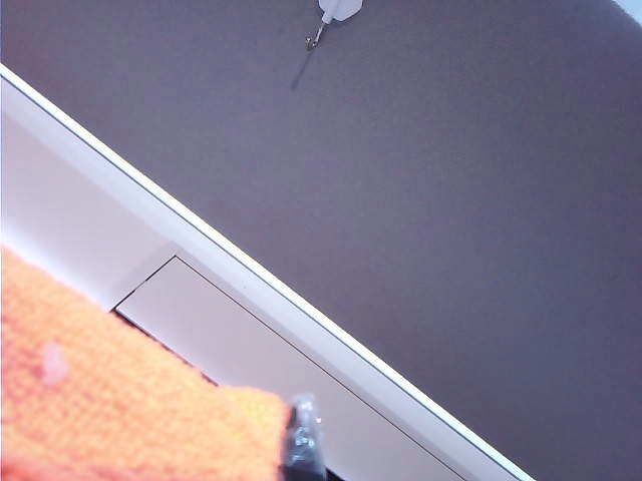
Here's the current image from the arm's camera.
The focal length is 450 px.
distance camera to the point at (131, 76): 14.8 inches
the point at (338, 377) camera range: 17.0 inches
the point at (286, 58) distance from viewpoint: 13.1 inches
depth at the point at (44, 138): 16.3 inches
